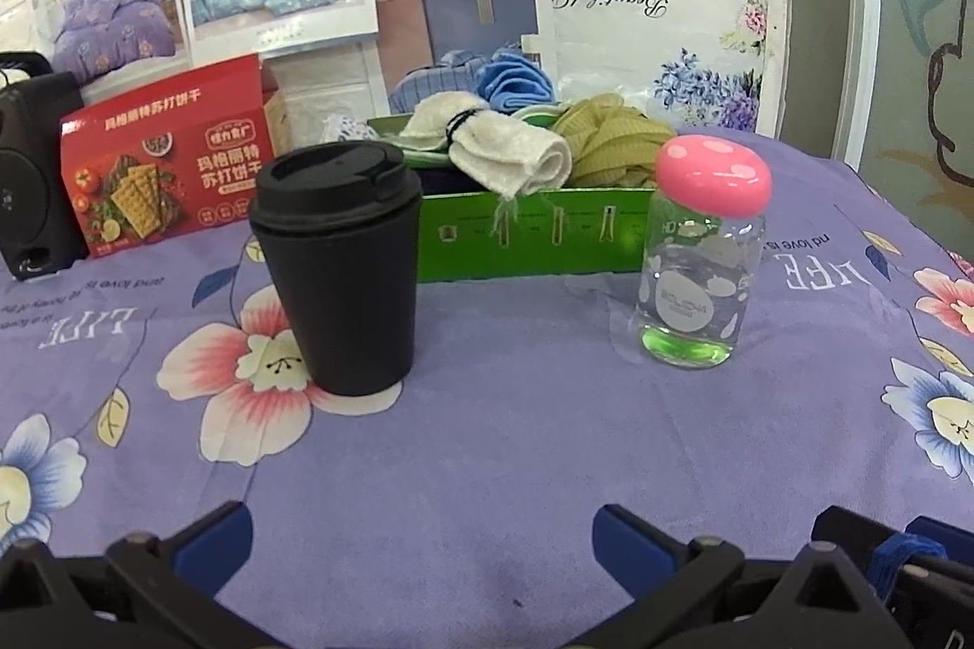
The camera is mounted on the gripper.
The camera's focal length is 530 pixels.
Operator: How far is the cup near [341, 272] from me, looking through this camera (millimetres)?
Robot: Somewhere near 235 mm.
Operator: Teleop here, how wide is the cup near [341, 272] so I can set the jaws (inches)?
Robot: Somewhere near 3.0 in.
